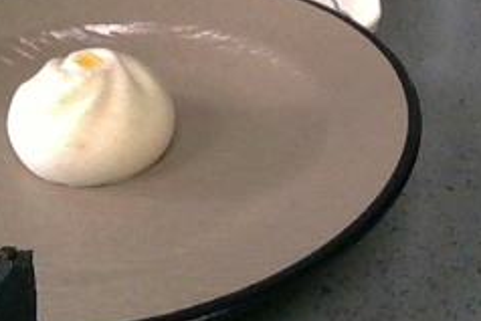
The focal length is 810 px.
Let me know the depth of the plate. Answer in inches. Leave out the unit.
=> 11.3
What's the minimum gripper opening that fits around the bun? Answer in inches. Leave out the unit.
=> 2.3
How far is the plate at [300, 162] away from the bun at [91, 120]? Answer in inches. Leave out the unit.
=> 2.9
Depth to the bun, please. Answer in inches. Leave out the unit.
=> 10.6
